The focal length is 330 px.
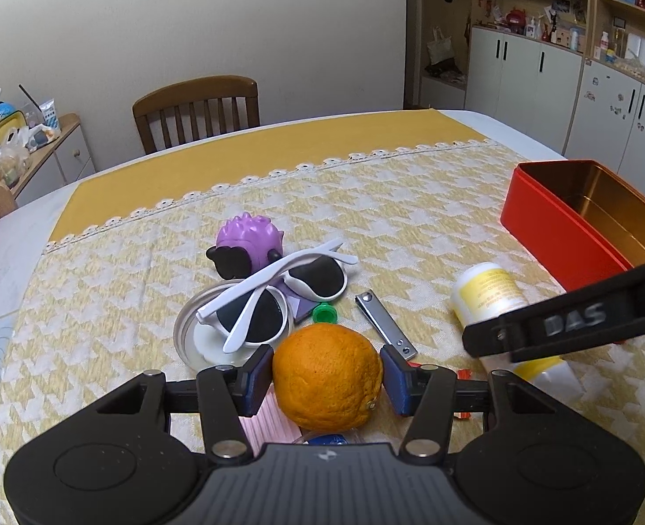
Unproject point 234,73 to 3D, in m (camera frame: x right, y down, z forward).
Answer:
(-0.311, -0.668, 0.996)

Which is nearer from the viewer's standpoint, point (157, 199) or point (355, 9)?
point (157, 199)

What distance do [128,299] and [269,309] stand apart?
141 millimetres

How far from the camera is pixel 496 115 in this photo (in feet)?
6.827

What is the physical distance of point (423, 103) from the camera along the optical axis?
9.297 feet

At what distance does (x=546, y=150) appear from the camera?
474 millimetres

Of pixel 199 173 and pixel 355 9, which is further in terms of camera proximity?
pixel 355 9

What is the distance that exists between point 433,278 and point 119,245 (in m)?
0.306

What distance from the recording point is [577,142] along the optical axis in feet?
4.935

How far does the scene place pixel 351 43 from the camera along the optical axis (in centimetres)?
107.2

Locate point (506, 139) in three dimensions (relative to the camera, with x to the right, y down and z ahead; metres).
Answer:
(0.328, -0.223, 0.495)

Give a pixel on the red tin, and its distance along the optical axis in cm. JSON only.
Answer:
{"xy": [564, 226], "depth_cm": 21.9}

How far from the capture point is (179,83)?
0.897m

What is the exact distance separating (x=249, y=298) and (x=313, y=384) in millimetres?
77

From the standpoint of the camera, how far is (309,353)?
0.430 ft

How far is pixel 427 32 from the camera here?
7.898ft

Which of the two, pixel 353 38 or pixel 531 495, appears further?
pixel 353 38
